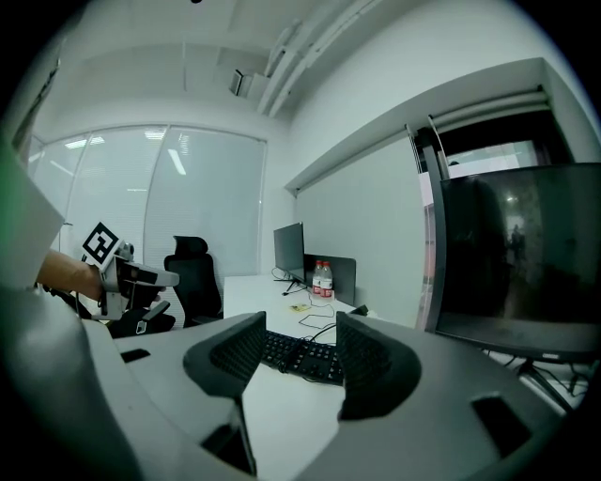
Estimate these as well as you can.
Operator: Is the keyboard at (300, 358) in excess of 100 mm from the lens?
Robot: Yes
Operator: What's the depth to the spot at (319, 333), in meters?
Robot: Around 0.427 m
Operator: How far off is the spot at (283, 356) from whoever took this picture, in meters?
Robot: Around 0.304 m
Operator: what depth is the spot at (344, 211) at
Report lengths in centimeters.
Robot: Around 98.0 cm
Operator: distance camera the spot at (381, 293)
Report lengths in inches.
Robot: Around 27.8 in
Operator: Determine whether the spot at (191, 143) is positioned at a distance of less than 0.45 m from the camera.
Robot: No
